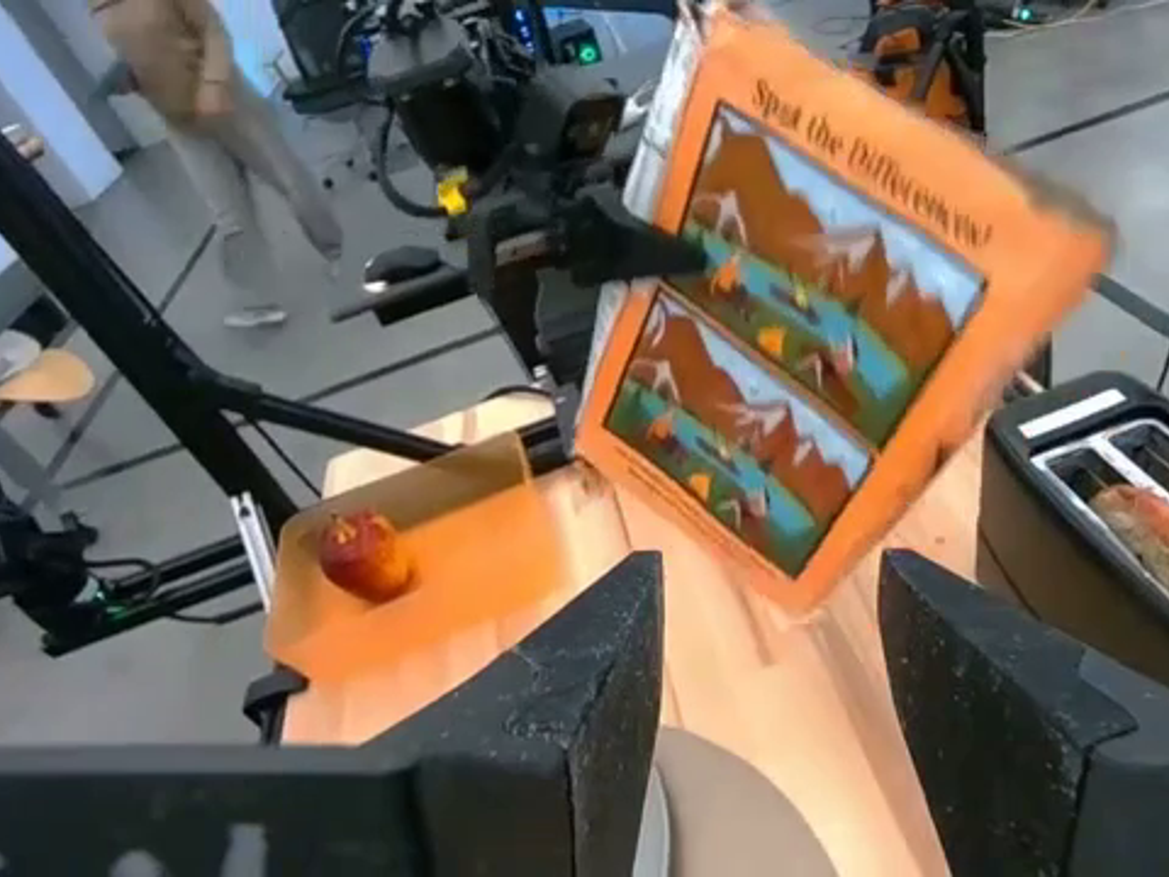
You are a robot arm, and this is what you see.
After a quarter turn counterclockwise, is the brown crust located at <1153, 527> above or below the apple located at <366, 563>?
above
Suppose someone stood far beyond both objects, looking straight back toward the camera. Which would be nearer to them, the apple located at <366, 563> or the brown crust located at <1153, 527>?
the apple
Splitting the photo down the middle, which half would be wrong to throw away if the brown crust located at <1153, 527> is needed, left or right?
right
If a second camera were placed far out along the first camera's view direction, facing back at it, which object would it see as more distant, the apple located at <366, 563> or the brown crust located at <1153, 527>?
the brown crust
